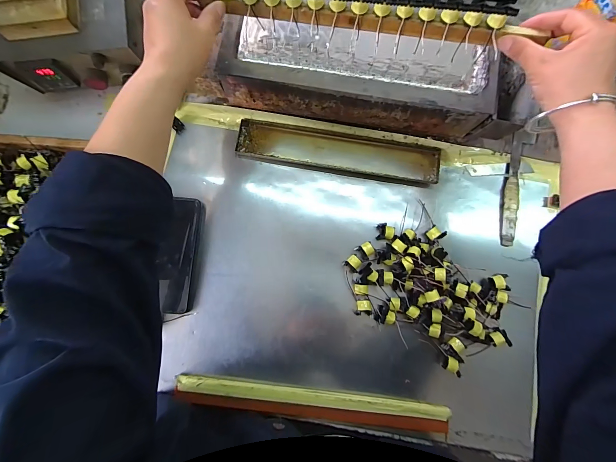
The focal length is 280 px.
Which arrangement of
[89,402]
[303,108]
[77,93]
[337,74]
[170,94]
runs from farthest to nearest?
[77,93], [303,108], [337,74], [170,94], [89,402]

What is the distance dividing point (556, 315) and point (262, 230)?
335 mm

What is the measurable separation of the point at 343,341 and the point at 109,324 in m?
0.293

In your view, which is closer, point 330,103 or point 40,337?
point 40,337

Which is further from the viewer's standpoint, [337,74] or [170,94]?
[337,74]

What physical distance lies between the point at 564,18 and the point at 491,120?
0.106 meters

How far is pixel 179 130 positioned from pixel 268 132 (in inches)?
5.33

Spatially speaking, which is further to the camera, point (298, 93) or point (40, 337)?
point (298, 93)

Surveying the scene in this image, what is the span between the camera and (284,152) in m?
0.431

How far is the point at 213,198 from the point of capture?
1.385ft

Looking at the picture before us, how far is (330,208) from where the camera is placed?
42.0 cm

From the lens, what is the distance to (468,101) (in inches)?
13.41

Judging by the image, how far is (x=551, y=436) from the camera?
0.726 ft

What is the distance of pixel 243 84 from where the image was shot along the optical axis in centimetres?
36.5

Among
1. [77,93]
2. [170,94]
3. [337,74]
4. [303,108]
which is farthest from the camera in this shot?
[77,93]

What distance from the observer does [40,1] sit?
32.6cm

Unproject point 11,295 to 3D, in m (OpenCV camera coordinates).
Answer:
(-0.187, 0.041, 0.179)

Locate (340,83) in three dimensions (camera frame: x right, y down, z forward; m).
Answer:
(0.039, -0.177, 0.342)

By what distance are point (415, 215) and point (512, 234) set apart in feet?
0.447

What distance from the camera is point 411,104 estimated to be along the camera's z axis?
34.7 centimetres

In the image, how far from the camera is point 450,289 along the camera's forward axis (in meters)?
0.388

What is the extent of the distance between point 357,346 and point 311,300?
0.291ft

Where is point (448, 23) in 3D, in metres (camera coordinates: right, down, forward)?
(0.143, -0.211, 0.290)
